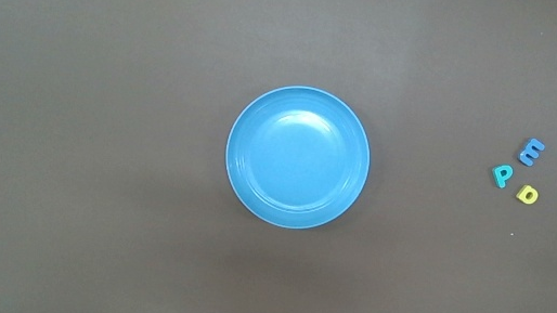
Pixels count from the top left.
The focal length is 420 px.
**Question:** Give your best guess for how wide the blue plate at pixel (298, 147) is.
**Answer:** 0.196 metres

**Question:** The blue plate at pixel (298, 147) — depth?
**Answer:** 0.594 metres

